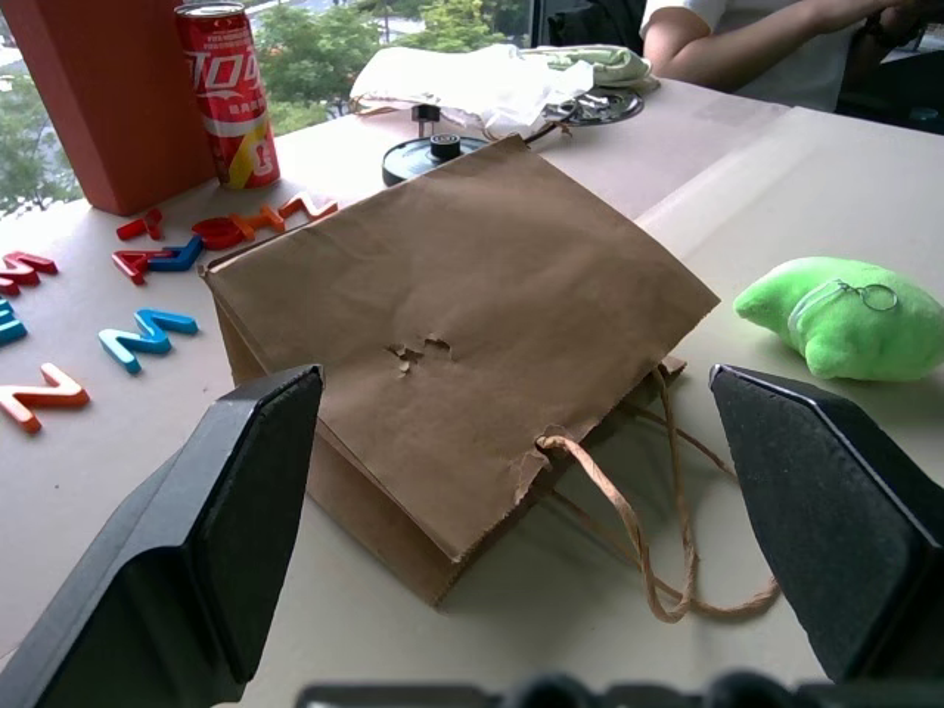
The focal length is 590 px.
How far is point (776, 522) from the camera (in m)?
0.084
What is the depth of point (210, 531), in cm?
6.2
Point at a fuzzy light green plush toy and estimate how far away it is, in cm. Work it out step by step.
Pixel: (860, 323)
Edges: (837, 377), (842, 261)
Apparent size = sqrt((842 - 837)^2 + (377 - 261)^2) = 116 px
True size: about 6.0 cm
Depth = focal length * true size / apparent size = 590 * 6.0 / 116 = 30.5 cm
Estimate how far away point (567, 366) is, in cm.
24.2
